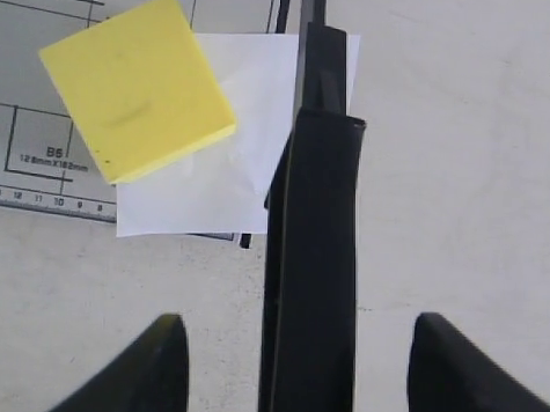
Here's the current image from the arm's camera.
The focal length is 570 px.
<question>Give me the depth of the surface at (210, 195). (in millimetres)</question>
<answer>approximately 301 millimetres</answer>
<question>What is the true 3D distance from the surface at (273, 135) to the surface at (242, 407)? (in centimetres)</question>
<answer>approximately 16.9 centimetres</answer>
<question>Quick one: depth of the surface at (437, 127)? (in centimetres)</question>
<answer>approximately 35.4 centimetres</answer>
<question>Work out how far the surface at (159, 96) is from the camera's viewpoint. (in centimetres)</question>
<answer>approximately 24.2 centimetres</answer>
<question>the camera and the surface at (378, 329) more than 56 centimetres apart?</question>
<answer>no</answer>
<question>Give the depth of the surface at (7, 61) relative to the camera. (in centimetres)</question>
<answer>approximately 29.5 centimetres</answer>
